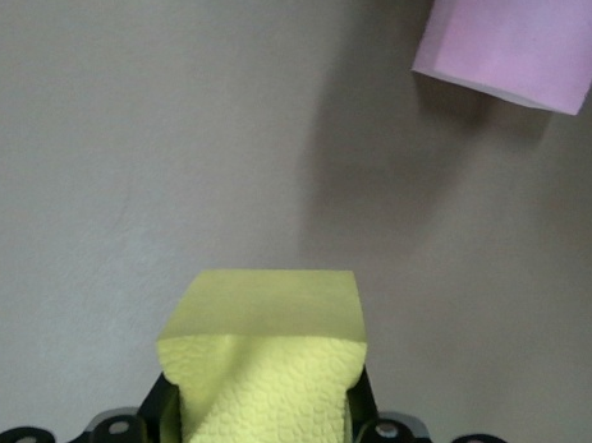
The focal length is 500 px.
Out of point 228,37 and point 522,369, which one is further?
point 522,369

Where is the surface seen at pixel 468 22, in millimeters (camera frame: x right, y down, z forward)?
(69, -80, 196)

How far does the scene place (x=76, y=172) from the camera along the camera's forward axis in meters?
0.279

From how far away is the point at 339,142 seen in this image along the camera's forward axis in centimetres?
26.9

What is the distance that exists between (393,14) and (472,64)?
67mm

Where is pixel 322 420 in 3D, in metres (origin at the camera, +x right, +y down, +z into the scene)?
(0.008, 0.056, 0.139)

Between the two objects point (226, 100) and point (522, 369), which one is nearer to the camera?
point (226, 100)

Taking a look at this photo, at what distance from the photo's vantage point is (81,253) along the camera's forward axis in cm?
29.4

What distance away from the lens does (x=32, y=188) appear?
0.282 m

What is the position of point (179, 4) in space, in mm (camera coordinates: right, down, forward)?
(-59, -111, 250)

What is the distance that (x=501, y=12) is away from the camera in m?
0.194

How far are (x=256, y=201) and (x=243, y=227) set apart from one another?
1.8 cm

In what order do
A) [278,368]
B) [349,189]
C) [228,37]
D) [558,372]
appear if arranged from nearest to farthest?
1. [278,368]
2. [228,37]
3. [349,189]
4. [558,372]

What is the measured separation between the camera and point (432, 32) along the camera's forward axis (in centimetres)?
22.8

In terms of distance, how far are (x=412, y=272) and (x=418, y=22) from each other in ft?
0.452

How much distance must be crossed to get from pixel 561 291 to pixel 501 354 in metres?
0.052

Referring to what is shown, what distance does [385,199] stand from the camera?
278 millimetres

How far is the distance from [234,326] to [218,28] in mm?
171

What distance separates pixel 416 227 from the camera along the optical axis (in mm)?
282

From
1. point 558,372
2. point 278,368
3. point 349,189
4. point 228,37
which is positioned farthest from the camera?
point 558,372

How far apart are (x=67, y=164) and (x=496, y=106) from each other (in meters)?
0.237

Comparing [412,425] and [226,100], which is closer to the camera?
[226,100]

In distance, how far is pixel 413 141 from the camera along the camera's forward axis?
268 mm
